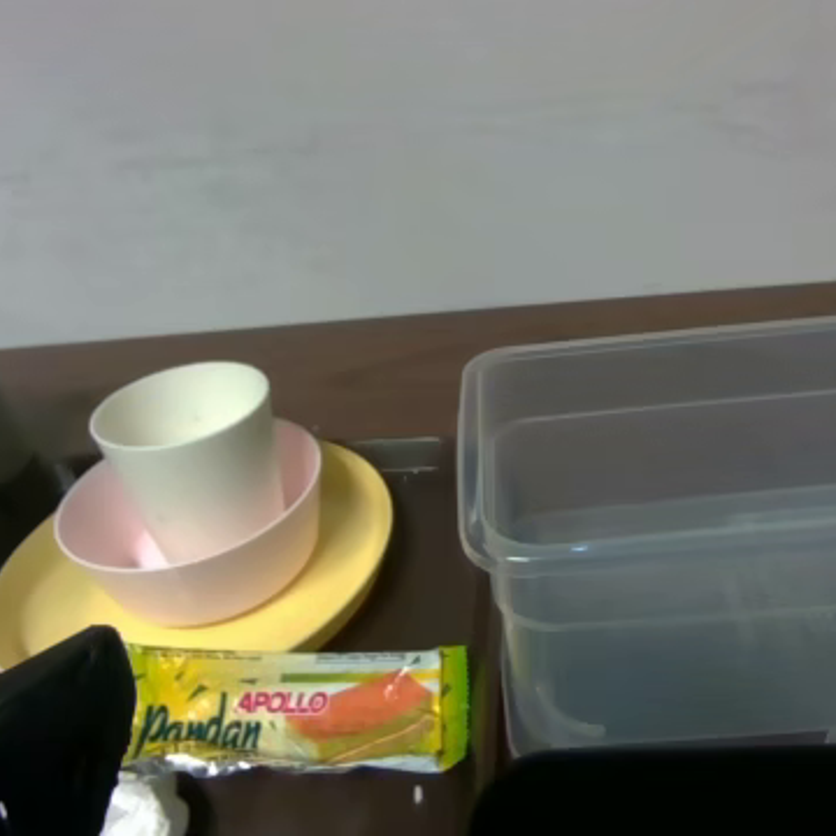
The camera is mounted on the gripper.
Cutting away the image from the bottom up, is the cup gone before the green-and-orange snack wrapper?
No
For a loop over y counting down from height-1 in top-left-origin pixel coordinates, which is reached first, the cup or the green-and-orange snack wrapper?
The green-and-orange snack wrapper
